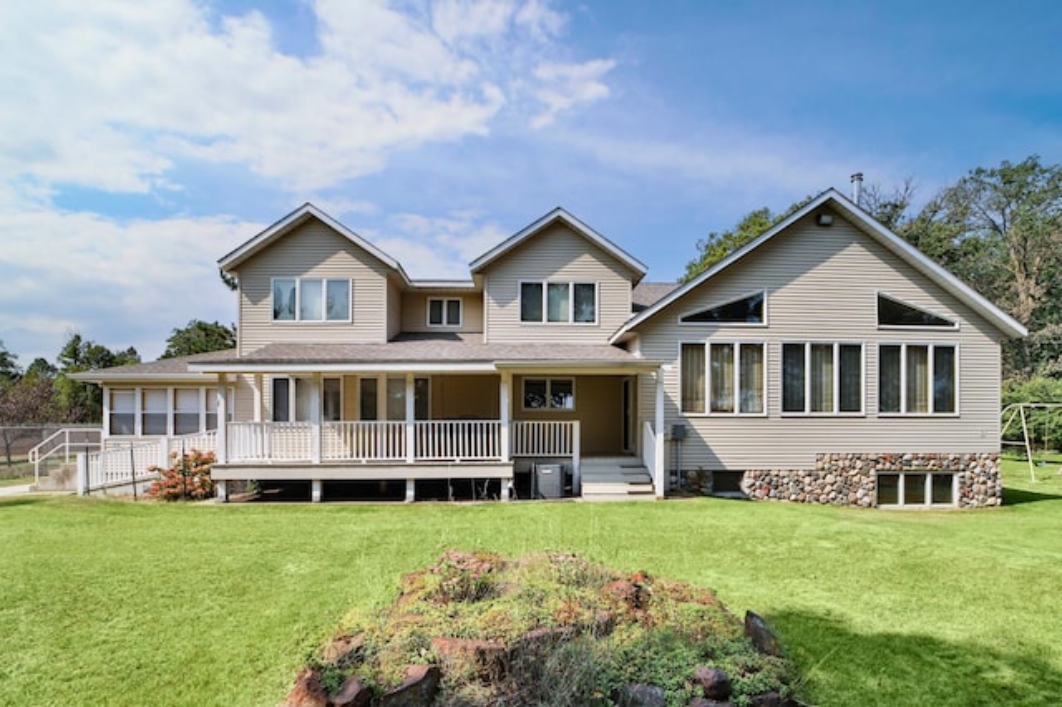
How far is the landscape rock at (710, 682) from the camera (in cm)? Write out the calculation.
Opposite edges: (694, 680), (730, 680)
Physical size ≈ 22.9 cm
Size in the image = 730 − 694 = 36 px
Focal length ≈ 560 px
Depth = focal length × physical size ÷ size in the image = 560 × 22.9 ÷ 36 = 356.2 cm
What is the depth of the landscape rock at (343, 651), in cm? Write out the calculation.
Opposite edges: (323, 658), (363, 635)
Physical size ≈ 32.6 cm
Size in the image = √((363 − 323)² + (658 − 635)²) = 46 px
Depth = focal length × physical size ÷ size in the image = 560 × 32.6 ÷ 46 = 396.9 cm
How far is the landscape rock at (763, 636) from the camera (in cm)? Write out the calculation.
Opposite edges: (745, 611), (778, 656)
Physical size ≈ 42.5 cm
Size in the image = √((778 − 745)² + (656 − 611)²) = 56 px
Depth = focal length × physical size ÷ size in the image = 560 × 42.5 ÷ 56 = 425.0 cm
